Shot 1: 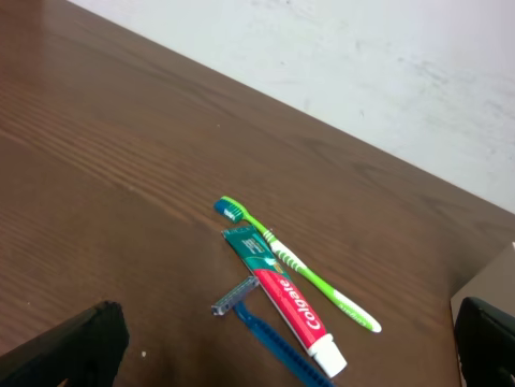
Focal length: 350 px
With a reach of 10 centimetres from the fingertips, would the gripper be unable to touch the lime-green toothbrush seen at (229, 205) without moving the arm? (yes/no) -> Yes
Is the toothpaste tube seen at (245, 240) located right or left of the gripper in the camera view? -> Left
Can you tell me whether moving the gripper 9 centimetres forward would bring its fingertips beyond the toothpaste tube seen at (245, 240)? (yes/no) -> No
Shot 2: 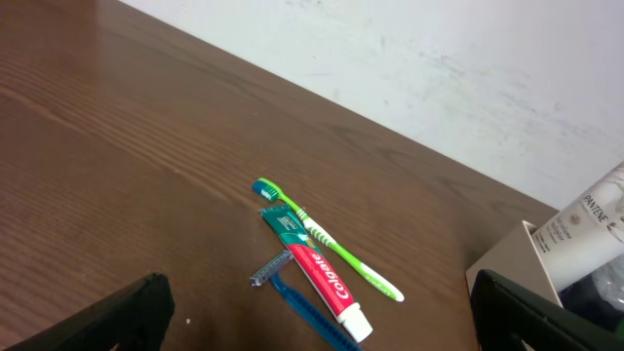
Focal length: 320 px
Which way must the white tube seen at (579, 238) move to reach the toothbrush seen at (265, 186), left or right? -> Left
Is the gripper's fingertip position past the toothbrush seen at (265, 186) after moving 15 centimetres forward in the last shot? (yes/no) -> No
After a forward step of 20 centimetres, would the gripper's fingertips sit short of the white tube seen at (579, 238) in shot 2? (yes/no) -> No
